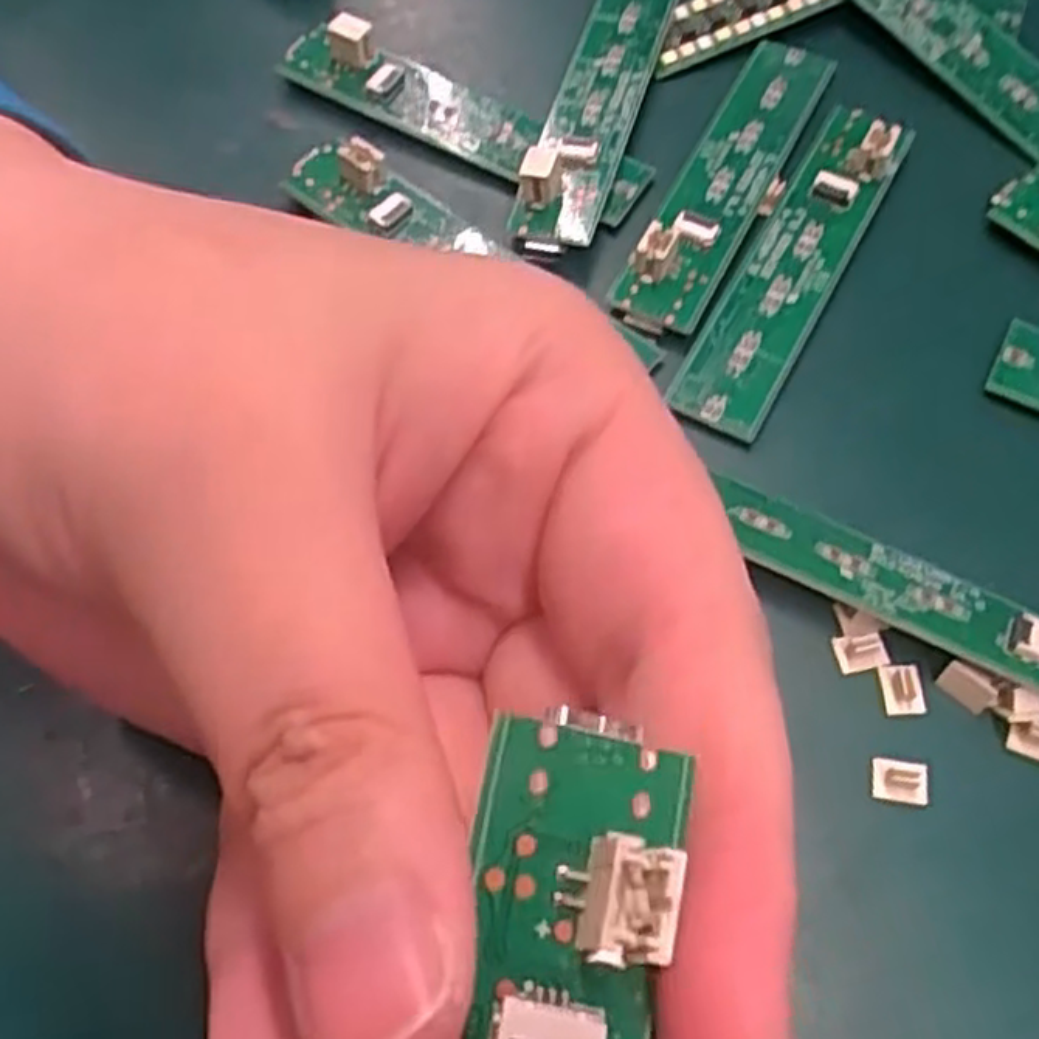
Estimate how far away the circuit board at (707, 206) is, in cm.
21.2
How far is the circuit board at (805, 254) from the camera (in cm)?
20.1
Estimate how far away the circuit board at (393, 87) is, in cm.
22.1
